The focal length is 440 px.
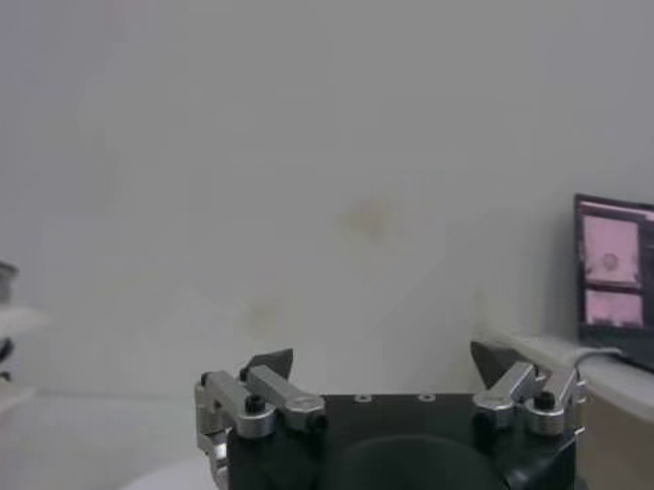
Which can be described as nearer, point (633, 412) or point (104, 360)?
point (633, 412)

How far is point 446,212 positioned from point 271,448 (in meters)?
0.677

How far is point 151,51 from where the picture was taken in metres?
0.720

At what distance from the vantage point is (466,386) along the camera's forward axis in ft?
2.533

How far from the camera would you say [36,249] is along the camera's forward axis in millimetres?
702

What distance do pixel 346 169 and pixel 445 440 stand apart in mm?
637

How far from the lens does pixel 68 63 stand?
709 mm

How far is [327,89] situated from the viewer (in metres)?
0.745

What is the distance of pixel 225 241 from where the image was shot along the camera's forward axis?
72.8 cm

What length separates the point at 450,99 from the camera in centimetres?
76.7

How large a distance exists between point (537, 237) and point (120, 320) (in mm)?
728

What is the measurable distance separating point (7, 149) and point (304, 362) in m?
0.559

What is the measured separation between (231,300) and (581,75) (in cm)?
76.2

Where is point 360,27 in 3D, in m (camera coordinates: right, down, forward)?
(0.058, -0.372, 0.753)

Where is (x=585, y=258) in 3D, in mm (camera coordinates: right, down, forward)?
(451, 24, 728)

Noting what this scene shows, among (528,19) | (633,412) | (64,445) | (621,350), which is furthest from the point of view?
(528,19)

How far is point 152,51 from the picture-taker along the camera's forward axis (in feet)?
2.362

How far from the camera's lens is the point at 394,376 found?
75.6 cm

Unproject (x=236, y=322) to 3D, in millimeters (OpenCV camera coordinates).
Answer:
(-146, 127, 728)

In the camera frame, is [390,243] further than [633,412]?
Yes

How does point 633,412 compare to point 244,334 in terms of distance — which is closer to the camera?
point 633,412

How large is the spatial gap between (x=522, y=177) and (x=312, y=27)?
17.90 inches

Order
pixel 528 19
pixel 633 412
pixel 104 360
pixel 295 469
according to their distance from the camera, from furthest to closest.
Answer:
pixel 528 19 → pixel 104 360 → pixel 633 412 → pixel 295 469
